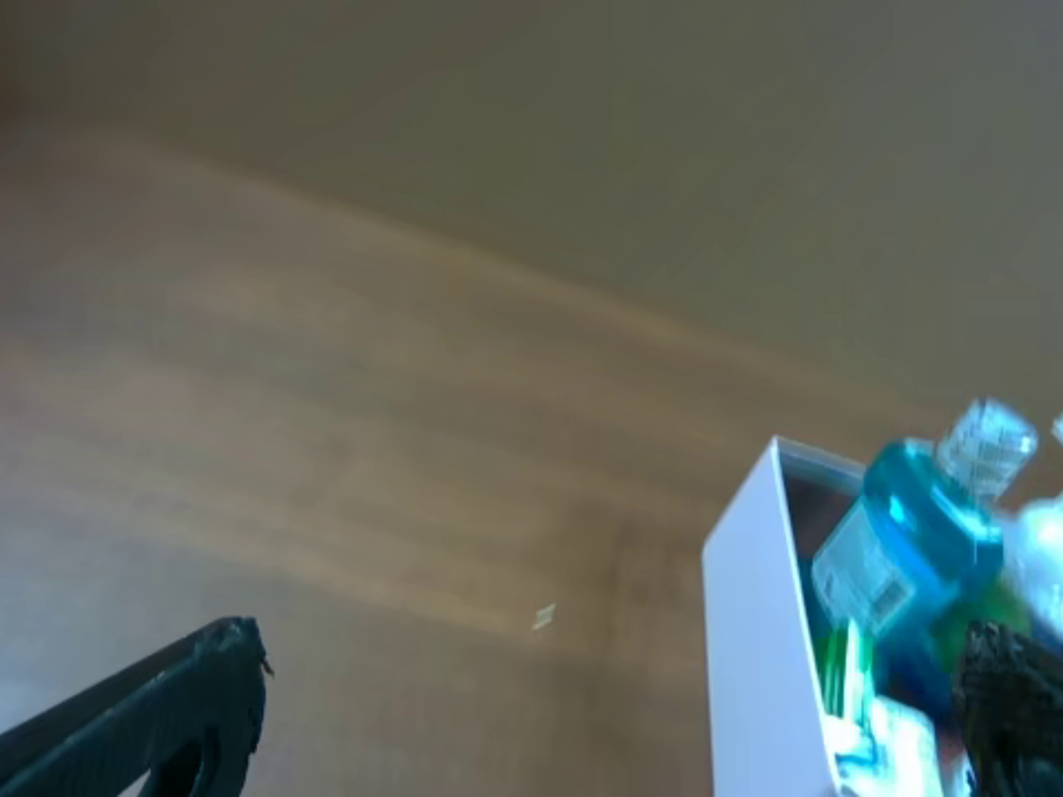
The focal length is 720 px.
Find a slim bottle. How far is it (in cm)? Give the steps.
Pixel: (909, 556)
Endpoints: (867, 632), (1002, 406)
Span in the image = sqrt((1002 - 867)^2 + (632 - 406)^2) = 263 px
Physical span: about 12.5 cm
Depth = focal length * physical span / span in the image = 720 * 12.5 / 263 = 34.2 cm
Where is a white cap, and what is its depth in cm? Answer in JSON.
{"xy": [1061, 530], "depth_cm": 35.0}
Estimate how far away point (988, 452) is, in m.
0.308
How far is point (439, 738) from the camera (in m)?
0.298
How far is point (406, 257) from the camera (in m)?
0.589
